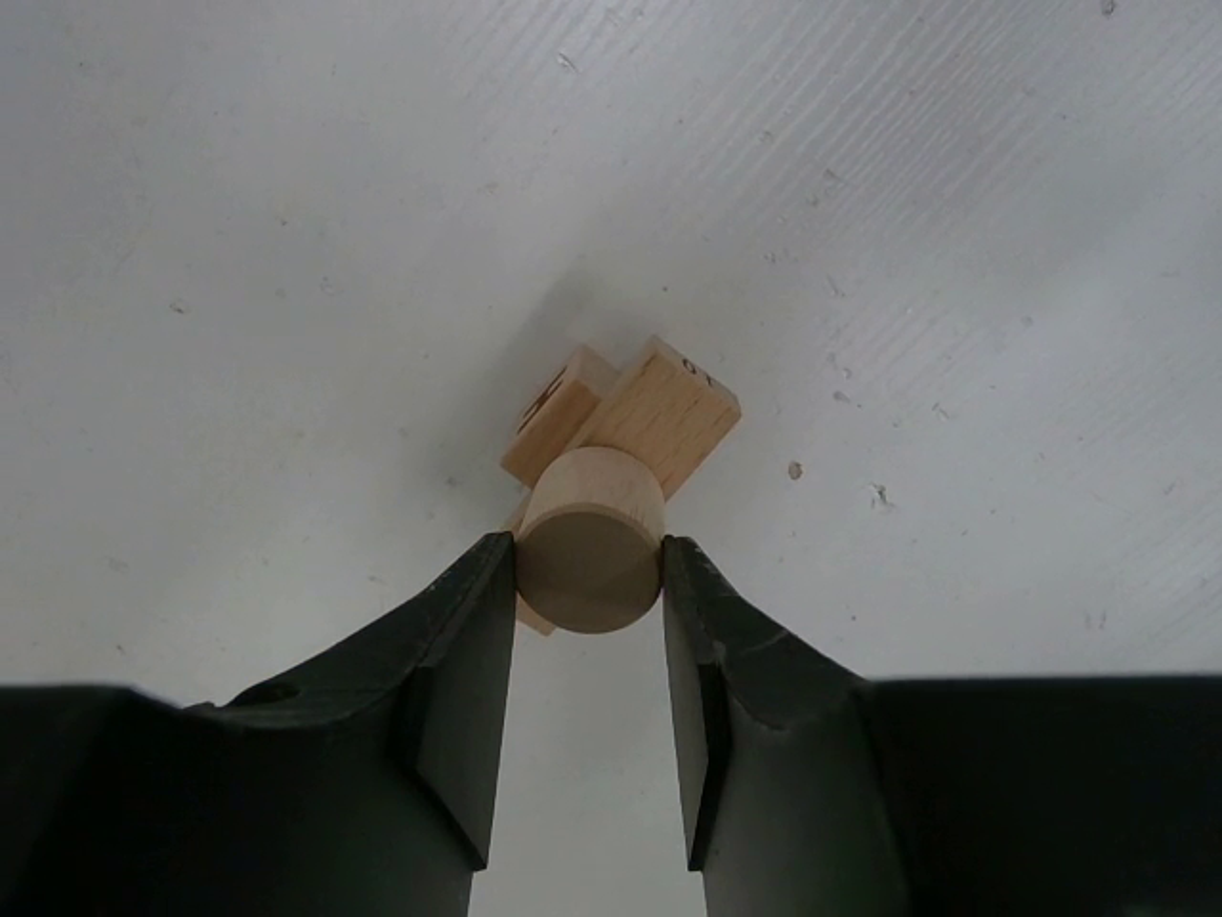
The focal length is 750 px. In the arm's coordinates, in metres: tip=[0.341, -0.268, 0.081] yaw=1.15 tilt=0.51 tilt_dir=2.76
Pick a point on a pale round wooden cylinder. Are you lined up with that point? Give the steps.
Pale round wooden cylinder: pixel (589, 537)
Spot straight below the gripper: (587, 550)
Error right in the picture: about 0.001 m
Error up in the picture: about 0.006 m
Picture right, in the arm's axes = (cos(yaw), sin(yaw)) = (cos(1.15), sin(1.15)) = (0.408, 0.913)
Picture up, in the arm's axes = (-sin(yaw), cos(yaw)) = (-0.913, 0.408)
Move = error right * picture right + error up * picture up = 0.001 * (0.408, 0.913) + 0.006 * (-0.913, 0.408) = (-0.005, 0.003) m
New position = tip + move = (0.341, -0.268) + (-0.005, 0.003) = (0.336, -0.265) m
Length of the move = sqrt((-0.005)^2 + 0.003^2) = 0.006 m
Lined up (within 0.02 m)? 0.006 < 0.02, so yes
